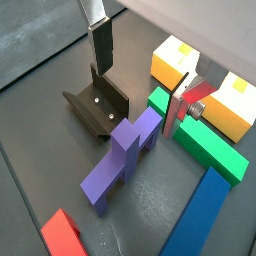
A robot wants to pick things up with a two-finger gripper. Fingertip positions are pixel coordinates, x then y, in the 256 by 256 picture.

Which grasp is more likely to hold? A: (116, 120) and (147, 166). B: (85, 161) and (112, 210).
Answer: A

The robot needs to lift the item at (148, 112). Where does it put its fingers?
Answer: [[107, 133], [145, 161]]

